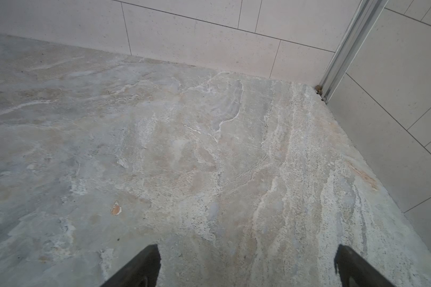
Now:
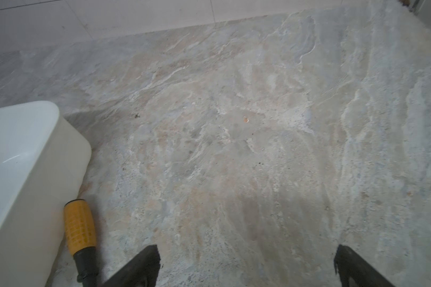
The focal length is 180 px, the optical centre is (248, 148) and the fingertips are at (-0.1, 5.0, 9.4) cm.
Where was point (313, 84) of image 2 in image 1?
[228, 161]
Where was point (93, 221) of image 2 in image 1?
out of view
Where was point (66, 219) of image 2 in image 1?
out of view
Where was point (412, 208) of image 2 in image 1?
out of view
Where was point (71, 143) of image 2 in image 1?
out of view
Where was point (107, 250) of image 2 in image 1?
out of view
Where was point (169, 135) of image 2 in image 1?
out of view
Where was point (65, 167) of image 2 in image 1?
out of view
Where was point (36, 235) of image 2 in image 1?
out of view
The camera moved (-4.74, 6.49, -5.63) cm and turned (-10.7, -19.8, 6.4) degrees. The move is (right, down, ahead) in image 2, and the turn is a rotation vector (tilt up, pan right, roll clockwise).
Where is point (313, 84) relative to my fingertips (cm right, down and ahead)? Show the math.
Match in image 1: (228, 161)
Lens distortion: small, but non-square pixels can throw off triangulation
Depth ≈ 27.6 cm
Right of the camera ≈ 9.9 cm
Down from the camera ≈ -9.3 cm
Offset = (right, down, depth) - fingertips = (9.9, -9.3, 27.6) - (-0.1, 5.0, 9.4) = (10.0, -14.3, 18.2) cm
Is that point where the fingertips would close? no
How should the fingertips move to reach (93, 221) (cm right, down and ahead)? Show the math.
Match in image 1: out of view, so can't triangulate
Depth ≈ 20.1 cm
Right of the camera ≈ -17.4 cm
Down from the camera ≈ 7.6 cm
Offset = (right, down, depth) - fingertips = (-17.4, 7.6, 20.1) - (-0.1, 5.0, 9.4) = (-17.3, 2.6, 10.7) cm
Is that point where the fingertips would close? no
